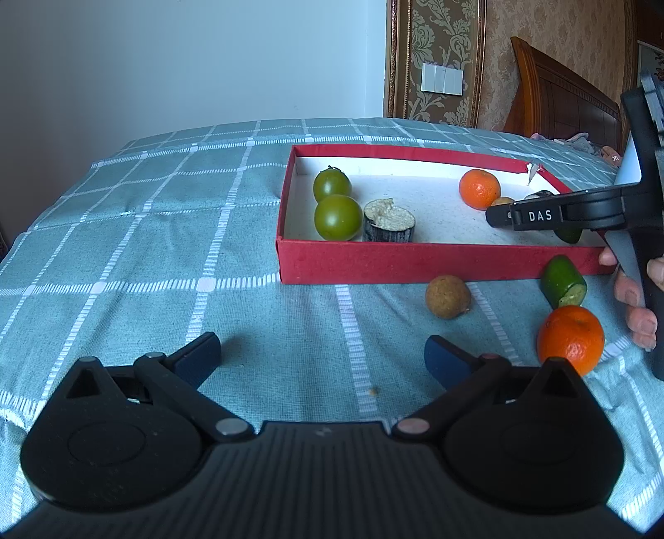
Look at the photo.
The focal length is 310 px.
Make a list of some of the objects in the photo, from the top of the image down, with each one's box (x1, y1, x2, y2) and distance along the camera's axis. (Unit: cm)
1. white light switch: [421, 63, 463, 95], 76.2 cm
2. red cardboard box: [276, 144, 610, 284], 23.5 cm
3. green tomato: [313, 166, 352, 202], 24.4 cm
4. green tomato: [314, 194, 363, 241], 20.5 cm
5. green cucumber piece: [554, 228, 583, 245], 23.2 cm
6. green cucumber piece: [540, 255, 587, 309], 16.1 cm
7. brown longan fruit: [425, 275, 471, 320], 15.9 cm

